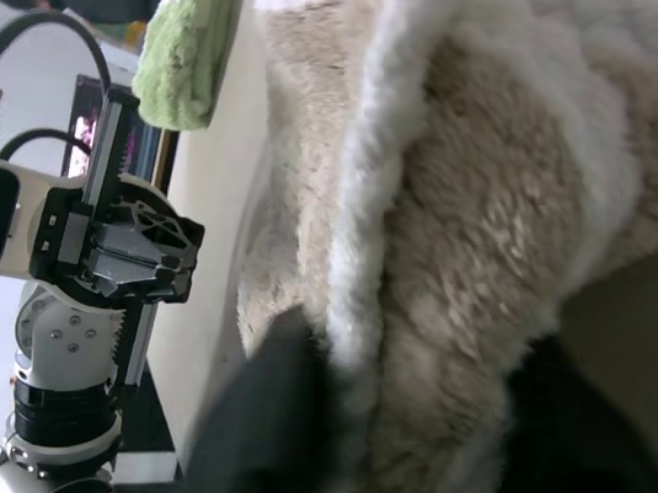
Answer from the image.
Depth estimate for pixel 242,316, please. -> Its depth is about 0.145 m.
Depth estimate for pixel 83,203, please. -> Its depth is about 0.186 m.
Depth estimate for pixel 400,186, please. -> Its depth is about 0.062 m.
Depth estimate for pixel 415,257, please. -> Its depth is about 0.062 m.
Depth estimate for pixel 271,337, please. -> Its depth is about 0.073 m.
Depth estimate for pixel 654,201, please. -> Its depth is about 0.067 m.
